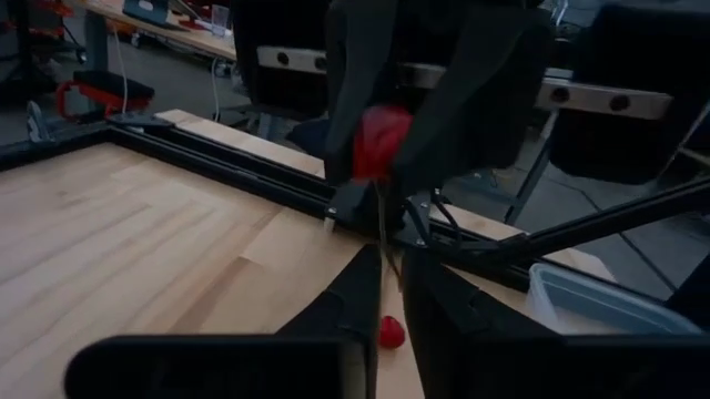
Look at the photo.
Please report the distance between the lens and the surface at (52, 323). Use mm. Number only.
234

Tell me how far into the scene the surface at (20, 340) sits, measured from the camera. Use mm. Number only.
218

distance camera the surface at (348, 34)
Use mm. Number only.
124

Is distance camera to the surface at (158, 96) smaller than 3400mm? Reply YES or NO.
YES.

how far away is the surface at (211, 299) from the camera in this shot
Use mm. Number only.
288

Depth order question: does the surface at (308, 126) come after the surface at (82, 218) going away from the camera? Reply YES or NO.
YES.

